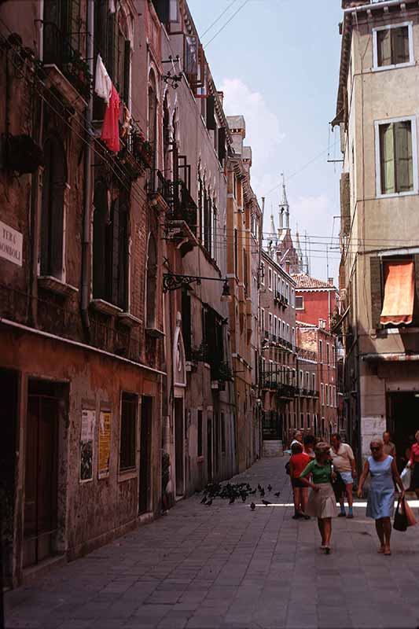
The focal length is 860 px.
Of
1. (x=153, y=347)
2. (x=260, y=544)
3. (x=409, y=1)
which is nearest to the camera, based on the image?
(x=260, y=544)

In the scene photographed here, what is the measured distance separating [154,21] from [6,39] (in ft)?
32.4

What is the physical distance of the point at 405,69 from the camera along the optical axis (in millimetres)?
23047

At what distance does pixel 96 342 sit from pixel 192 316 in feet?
36.6

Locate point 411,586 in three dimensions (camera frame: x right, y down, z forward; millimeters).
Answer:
(2202, 2969, 9406)

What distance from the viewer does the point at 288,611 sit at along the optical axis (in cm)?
816

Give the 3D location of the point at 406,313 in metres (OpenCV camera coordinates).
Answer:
(4.95, -0.03, 21.66)

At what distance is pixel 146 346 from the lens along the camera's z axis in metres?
17.2

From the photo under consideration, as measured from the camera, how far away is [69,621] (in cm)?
786

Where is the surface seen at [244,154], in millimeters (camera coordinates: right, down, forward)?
(2002, -9054, 48844)

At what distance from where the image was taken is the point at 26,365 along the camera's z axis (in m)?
9.86

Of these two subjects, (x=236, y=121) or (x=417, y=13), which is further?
(x=236, y=121)

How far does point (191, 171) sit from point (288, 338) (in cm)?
4980

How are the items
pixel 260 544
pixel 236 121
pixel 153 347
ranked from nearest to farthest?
pixel 260 544
pixel 153 347
pixel 236 121

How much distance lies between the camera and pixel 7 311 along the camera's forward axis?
9383 mm

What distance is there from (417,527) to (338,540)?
2580mm

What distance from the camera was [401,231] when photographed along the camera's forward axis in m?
22.6

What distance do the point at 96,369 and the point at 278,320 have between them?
57.0 meters

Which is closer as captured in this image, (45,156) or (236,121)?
(45,156)

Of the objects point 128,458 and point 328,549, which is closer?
point 328,549

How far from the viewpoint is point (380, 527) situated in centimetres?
1221

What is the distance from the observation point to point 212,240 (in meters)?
30.1

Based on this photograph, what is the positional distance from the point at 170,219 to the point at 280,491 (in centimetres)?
935
